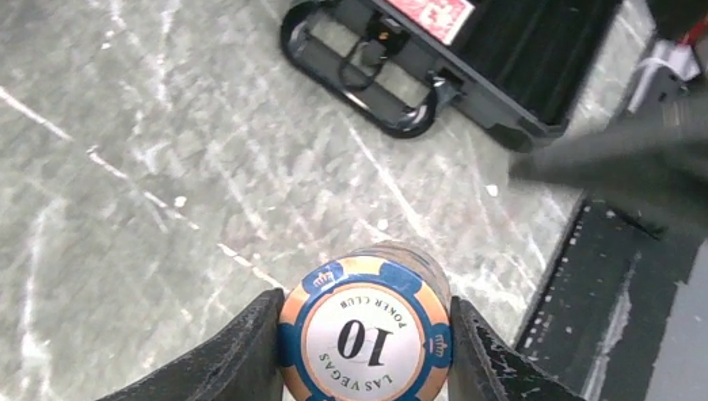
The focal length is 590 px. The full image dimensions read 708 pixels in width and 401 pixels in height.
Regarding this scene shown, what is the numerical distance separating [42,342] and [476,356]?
0.31m

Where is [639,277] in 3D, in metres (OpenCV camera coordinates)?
(0.251, 0.067, 0.494)

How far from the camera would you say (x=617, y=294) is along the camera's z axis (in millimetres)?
482

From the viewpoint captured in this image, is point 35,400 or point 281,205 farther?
point 281,205

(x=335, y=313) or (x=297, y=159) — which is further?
(x=297, y=159)

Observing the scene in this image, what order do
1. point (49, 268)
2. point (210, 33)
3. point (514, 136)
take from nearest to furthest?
point (49, 268)
point (210, 33)
point (514, 136)

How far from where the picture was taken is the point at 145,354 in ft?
1.16

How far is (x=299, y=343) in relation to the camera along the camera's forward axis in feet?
0.42

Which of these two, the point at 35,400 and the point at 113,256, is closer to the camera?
the point at 35,400

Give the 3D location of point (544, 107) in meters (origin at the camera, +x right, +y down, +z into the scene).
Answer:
(0.166, -0.080, 0.504)

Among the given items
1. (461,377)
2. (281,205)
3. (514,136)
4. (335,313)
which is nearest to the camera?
(461,377)

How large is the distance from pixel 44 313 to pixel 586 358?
383 mm

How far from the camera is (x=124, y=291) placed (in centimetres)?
36.2

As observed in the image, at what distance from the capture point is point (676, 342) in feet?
1.58

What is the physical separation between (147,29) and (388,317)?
372mm

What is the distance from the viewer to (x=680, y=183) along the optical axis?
159mm

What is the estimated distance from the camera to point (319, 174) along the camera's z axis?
1.427 ft

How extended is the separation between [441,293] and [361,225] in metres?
0.30

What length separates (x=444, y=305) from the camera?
0.13m

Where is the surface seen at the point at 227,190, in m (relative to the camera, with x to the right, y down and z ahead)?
(-0.085, -0.006, 0.407)

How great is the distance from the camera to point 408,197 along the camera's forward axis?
0.45m

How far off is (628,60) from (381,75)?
0.30 meters

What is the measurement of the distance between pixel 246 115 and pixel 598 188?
31.8cm
